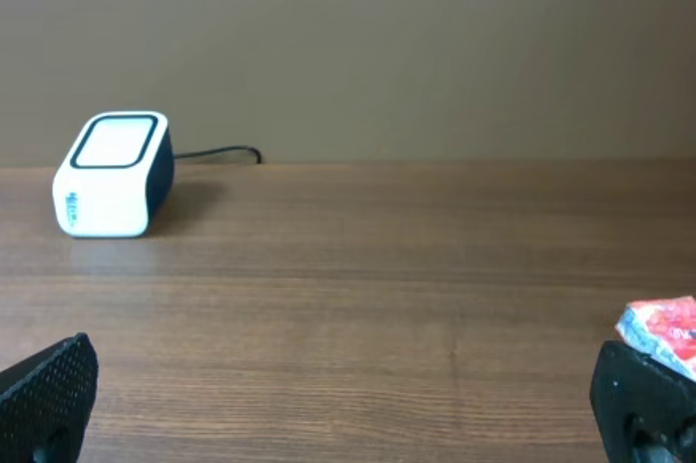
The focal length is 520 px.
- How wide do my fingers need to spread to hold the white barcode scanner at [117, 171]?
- 109 millimeters
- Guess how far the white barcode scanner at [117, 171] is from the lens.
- 482 millimeters
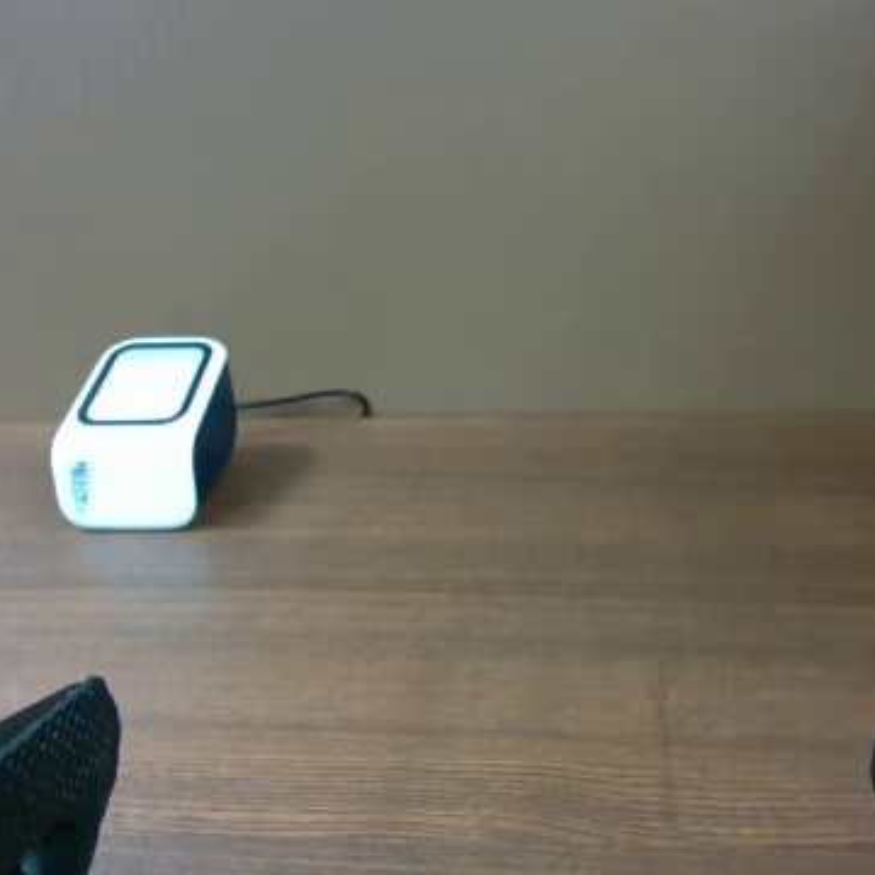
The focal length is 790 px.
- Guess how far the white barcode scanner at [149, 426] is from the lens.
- 483 millimeters
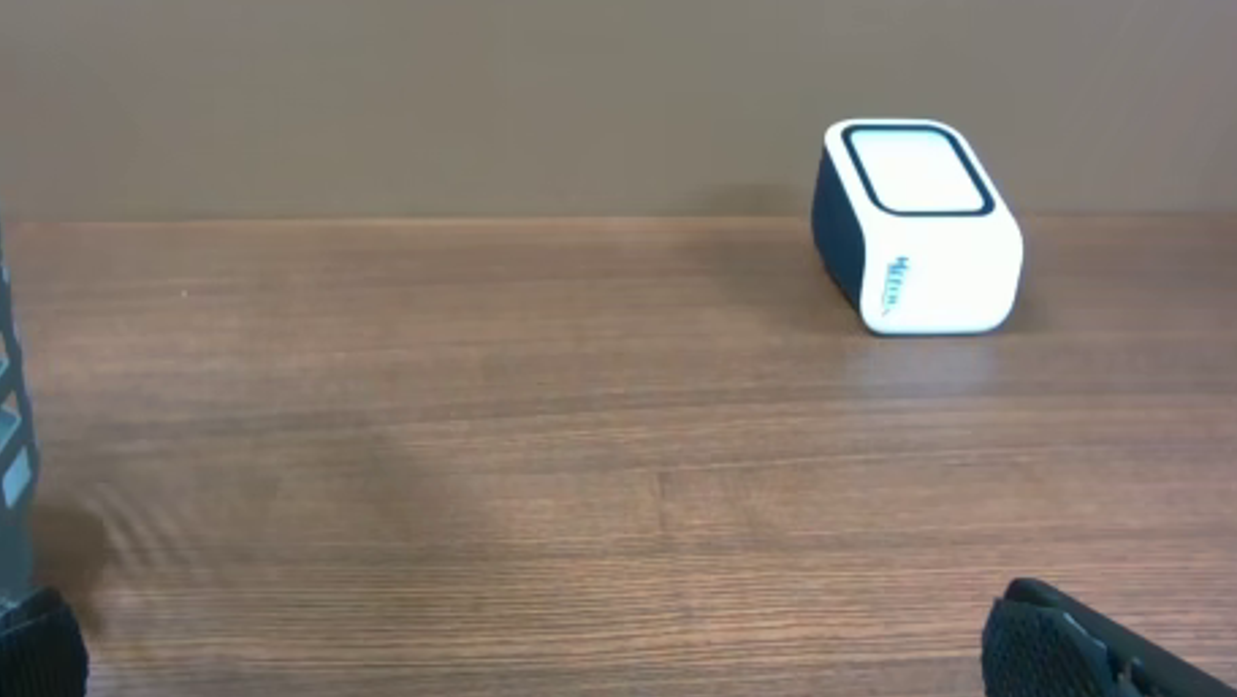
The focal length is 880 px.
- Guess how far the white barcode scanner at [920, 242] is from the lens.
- 472 millimeters
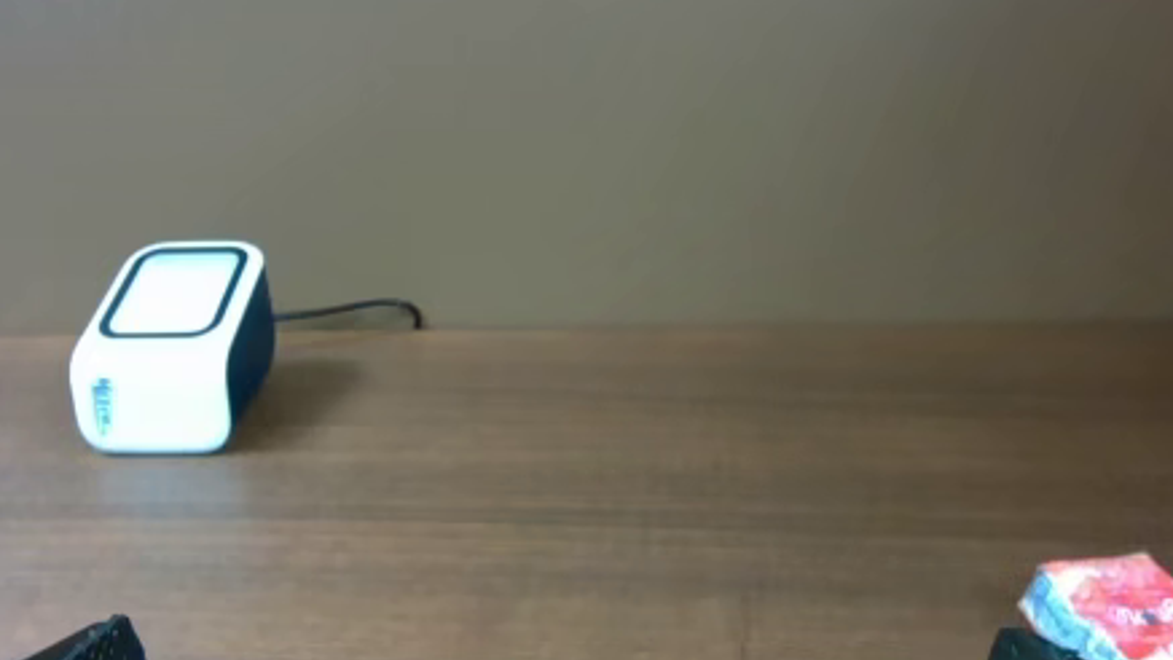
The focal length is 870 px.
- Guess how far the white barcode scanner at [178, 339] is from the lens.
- 484 millimeters
